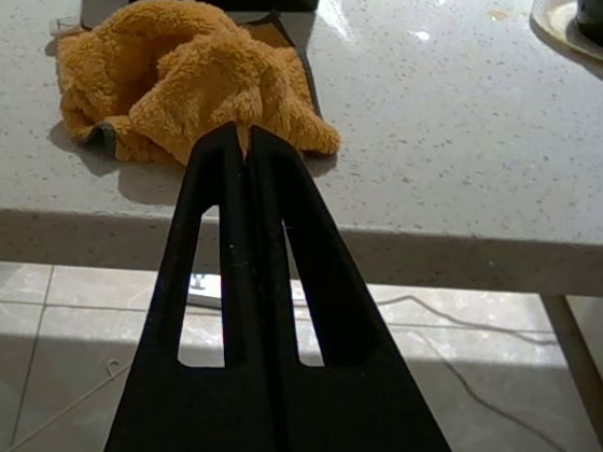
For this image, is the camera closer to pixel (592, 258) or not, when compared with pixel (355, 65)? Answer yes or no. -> yes
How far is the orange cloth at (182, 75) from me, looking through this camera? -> approx. 11.8 inches
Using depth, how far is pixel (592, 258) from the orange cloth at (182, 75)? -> approx. 8.3 inches
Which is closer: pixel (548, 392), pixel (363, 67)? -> pixel (363, 67)
